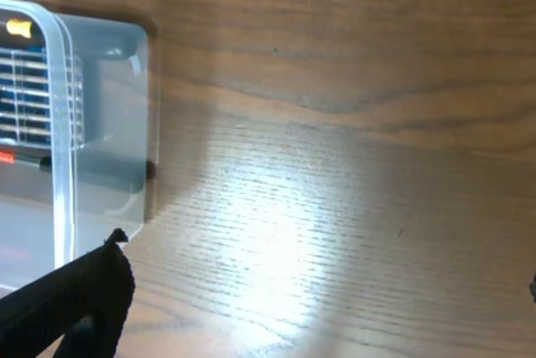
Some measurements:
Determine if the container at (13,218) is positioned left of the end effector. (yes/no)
Yes.
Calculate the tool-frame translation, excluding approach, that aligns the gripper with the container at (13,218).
Move the gripper 27.4 centimetres left and 15.3 centimetres down.
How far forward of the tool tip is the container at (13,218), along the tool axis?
It's 22.0 centimetres.
